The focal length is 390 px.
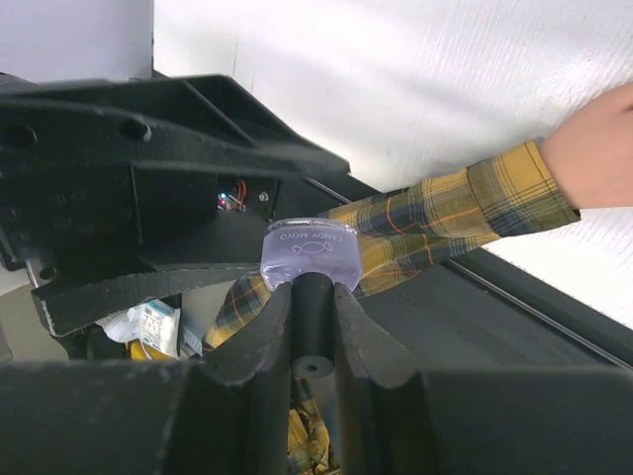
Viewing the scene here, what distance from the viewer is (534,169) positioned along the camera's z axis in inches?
11.37

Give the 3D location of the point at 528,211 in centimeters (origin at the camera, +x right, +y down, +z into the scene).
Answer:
(16.5, -2.5, 29.9)

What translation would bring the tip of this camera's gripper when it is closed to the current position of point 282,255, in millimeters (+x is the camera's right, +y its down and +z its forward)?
(-13, -12, 3)

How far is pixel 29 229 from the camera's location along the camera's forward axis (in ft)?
0.467

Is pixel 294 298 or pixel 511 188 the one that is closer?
pixel 294 298

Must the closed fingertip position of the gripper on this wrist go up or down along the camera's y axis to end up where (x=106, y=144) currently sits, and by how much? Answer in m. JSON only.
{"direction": "up", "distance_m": 0.051}

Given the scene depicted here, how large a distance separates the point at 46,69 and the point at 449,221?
0.662m

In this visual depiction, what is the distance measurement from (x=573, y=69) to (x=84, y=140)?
331 mm

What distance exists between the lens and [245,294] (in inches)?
20.02

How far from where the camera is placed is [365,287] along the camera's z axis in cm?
45.5

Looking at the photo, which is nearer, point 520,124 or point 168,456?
point 168,456

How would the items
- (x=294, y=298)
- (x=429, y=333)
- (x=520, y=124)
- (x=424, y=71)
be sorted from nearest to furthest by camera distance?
1. (x=294, y=298)
2. (x=520, y=124)
3. (x=424, y=71)
4. (x=429, y=333)

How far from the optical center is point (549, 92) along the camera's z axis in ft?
0.994

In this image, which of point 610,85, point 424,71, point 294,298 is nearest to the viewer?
point 294,298

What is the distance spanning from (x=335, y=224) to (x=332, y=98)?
1.019ft

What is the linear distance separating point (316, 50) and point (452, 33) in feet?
0.511

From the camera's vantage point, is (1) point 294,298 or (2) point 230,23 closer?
(1) point 294,298

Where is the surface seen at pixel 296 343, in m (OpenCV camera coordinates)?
(-0.007, 0.032, 0.121)

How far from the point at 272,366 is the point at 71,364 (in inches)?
1.64

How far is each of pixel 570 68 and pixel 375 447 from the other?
34.0 cm

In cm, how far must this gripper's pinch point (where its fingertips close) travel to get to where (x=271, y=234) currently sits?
3.3

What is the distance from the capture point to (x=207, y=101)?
0.165 m

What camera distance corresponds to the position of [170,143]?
14.0cm

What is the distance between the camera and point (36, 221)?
14.3 centimetres

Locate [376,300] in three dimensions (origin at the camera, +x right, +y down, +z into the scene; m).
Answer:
(0.072, 0.070, 0.472)

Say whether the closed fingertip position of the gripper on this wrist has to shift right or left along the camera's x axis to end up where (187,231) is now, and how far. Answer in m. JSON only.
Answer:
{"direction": "left", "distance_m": 0.063}

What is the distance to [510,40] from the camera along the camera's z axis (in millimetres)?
310
